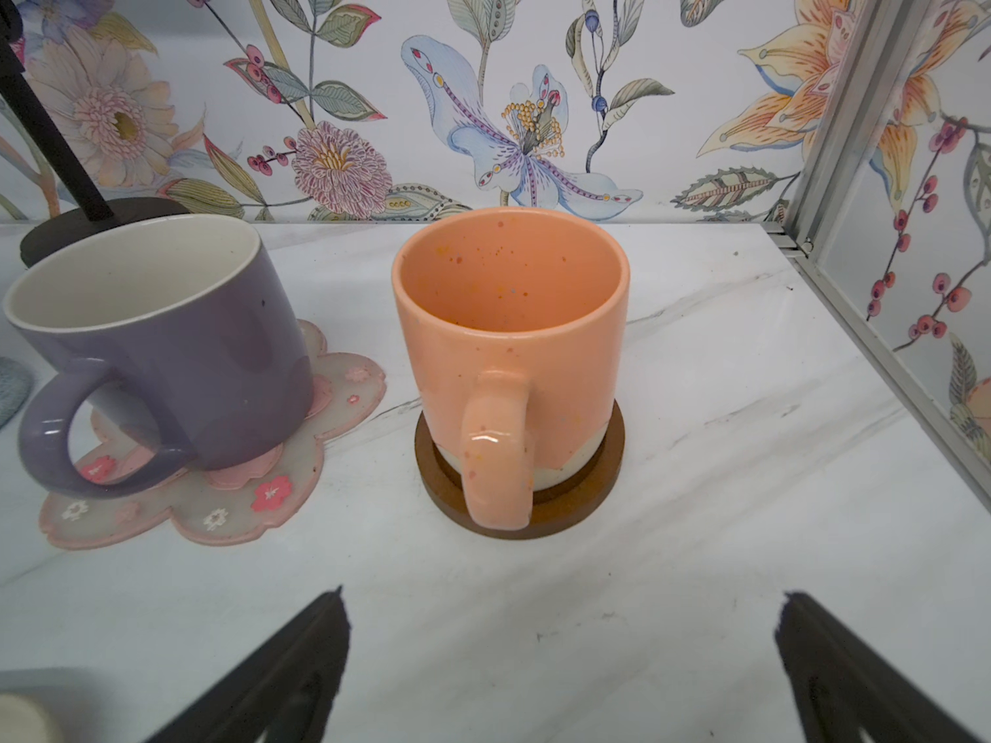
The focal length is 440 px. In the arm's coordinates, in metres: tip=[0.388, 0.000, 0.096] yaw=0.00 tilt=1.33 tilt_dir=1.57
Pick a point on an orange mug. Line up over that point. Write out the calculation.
Orange mug: at (508, 279)
Spot straight below the gripper: (549, 731)
Offset right in the image ~ -0.023 m
Offset up in the image ~ 0.152 m
Image right, in the arm's axes = (cos(yaw), sin(yaw)) = (cos(0.00), sin(0.00)) = (1.000, 0.000)
Image up, in the arm's axes = (-sin(yaw), cos(yaw)) = (0.000, 1.000)
Move = offset right * image right + offset up * image up = -0.023 * (1.000, 0.000) + 0.152 * (0.000, 1.000) = (-0.023, 0.152) m
Target = tip + move = (0.388, 0.000) + (-0.023, 0.152) = (0.365, 0.152) m
Distance to move = sqrt((-0.023)**2 + 0.152**2) = 0.154 m
Lined up already (within 0.02 m)? 0.154 >= 0.02, so no
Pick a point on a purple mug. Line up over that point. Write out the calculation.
Purple mug: at (155, 314)
Spot straight below the gripper: (549, 731)
Offset right in the image ~ -0.146 m
Offset up in the image ~ 0.096 m
Image right, in the arm's axes = (cos(yaw), sin(yaw)) = (cos(0.00), sin(0.00)) = (1.000, 0.000)
Image up, in the arm's axes = (-sin(yaw), cos(yaw)) = (0.000, 1.000)
Move = offset right * image right + offset up * image up = -0.146 * (1.000, 0.000) + 0.096 * (0.000, 1.000) = (-0.146, 0.096) m
Target = tip + move = (0.388, 0.000) + (-0.146, 0.096) = (0.242, 0.096) m
Distance to move = sqrt((-0.146)**2 + 0.096**2) = 0.175 m
Lined up already (within 0.02 m)? 0.175 >= 0.02, so no
